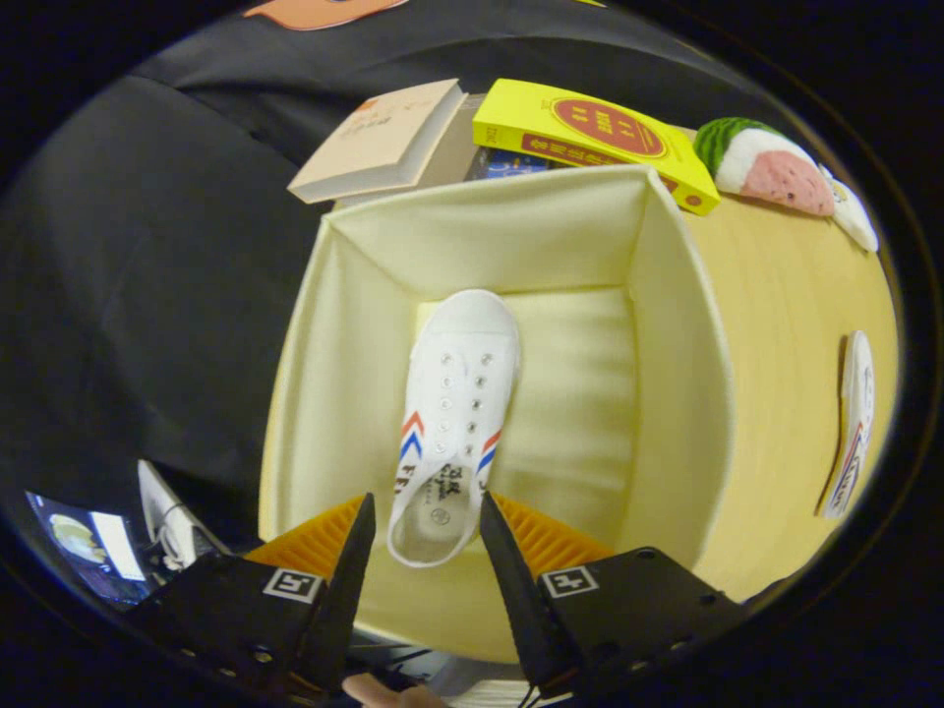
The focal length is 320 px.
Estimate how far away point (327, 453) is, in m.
0.185
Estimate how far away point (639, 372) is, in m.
0.220
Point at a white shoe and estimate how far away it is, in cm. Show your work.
Pixel: (453, 414)
Edges: (402, 422), (501, 436)
Span in the image = sqrt((501 - 402)^2 + (436 - 422)^2) = 100 px
Actual span: about 7.9 cm
Depth = focal length * actual span / span in the image = 320 * 7.9 / 100 = 25.3 cm
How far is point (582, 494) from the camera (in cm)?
21.0
